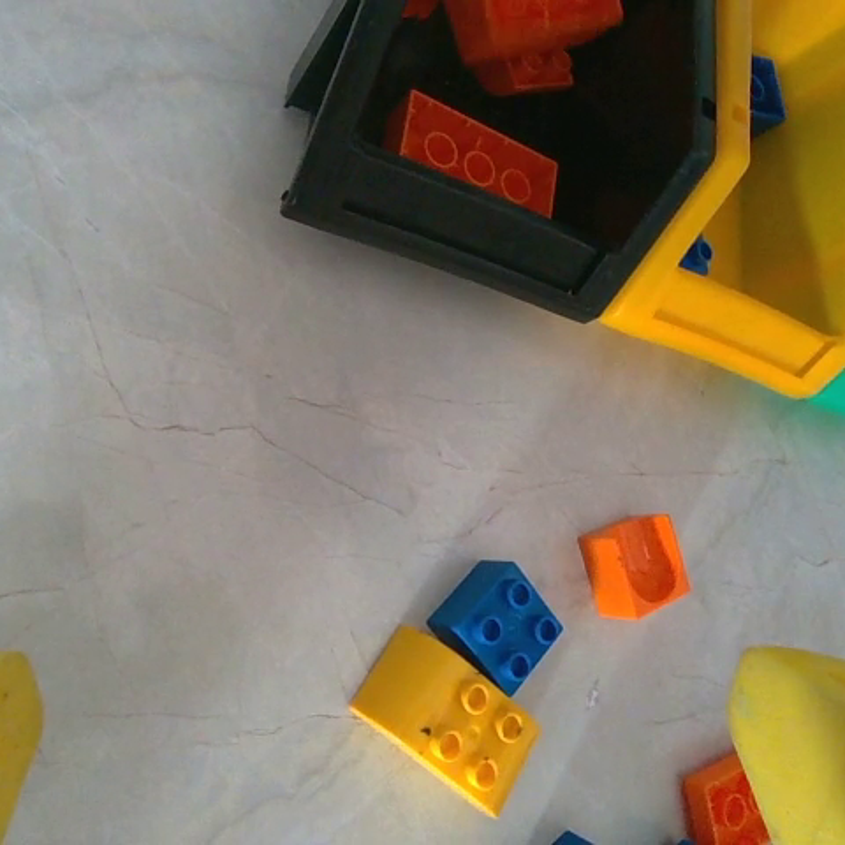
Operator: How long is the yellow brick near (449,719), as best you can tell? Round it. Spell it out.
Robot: Six centimetres
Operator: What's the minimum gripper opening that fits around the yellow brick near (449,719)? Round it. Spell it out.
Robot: Three centimetres
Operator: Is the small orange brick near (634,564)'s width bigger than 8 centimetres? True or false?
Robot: False
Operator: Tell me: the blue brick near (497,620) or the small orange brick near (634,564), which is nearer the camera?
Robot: The blue brick
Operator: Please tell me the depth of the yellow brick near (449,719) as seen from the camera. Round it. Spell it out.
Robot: Twenty-one centimetres
